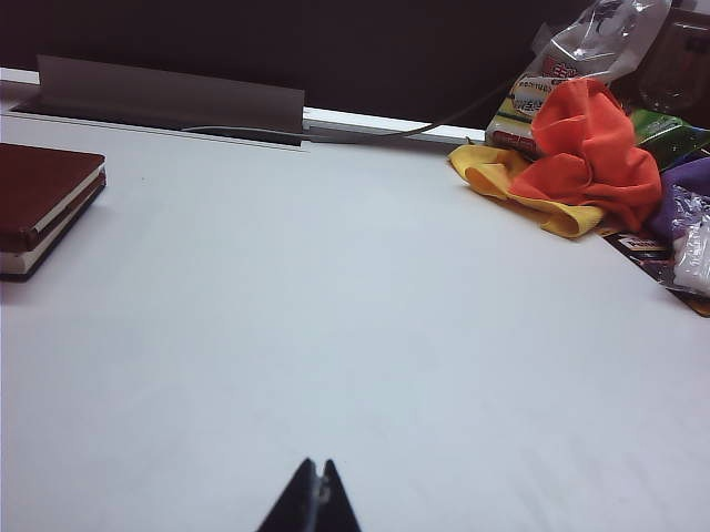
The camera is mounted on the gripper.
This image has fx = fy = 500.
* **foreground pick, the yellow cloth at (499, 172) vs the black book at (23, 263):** black book
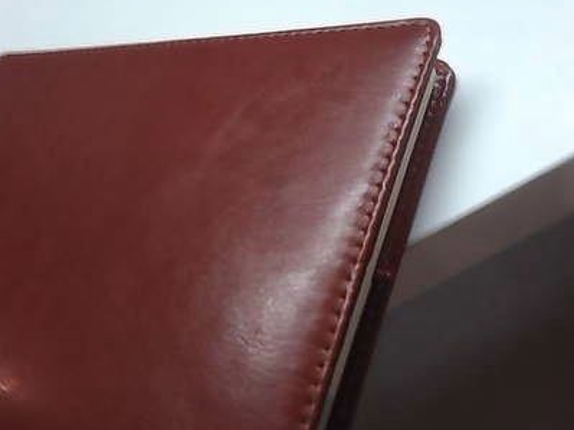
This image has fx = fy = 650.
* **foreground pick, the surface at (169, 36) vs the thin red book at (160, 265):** thin red book at (160, 265)
